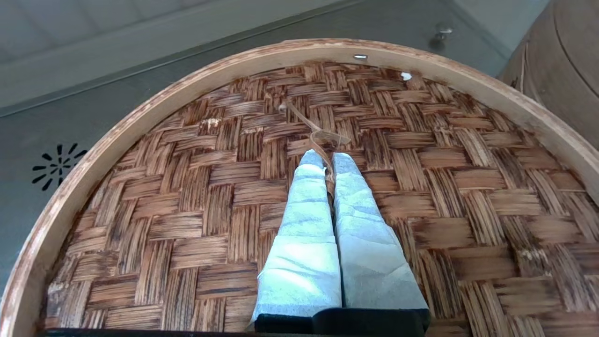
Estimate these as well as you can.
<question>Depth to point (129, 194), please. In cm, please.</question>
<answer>It's about 15.6 cm away.</answer>
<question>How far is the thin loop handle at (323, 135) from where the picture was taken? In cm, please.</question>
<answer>Estimated at 15.9 cm.</answer>
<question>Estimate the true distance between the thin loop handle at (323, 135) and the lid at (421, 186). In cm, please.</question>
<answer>That's roughly 5.5 cm.</answer>
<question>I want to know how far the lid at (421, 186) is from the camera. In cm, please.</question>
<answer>Maybe 14.6 cm.</answer>
